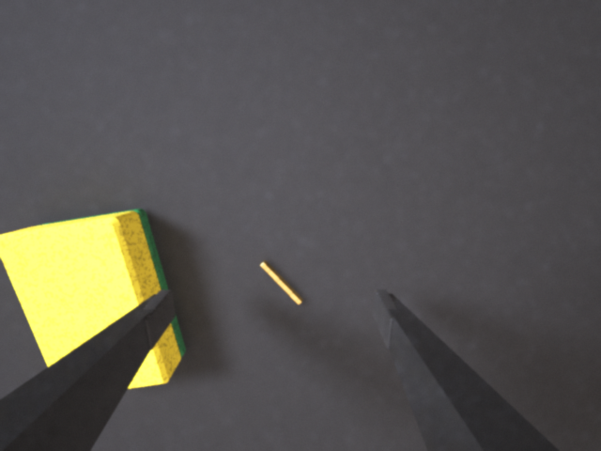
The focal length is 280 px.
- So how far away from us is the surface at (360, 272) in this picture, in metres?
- About 0.158 m
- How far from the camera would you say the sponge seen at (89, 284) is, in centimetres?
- About 13.0 cm
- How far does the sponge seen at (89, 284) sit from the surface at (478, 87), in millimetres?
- About 207 mm
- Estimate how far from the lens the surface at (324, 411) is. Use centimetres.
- About 17.9 cm
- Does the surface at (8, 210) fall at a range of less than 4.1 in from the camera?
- No
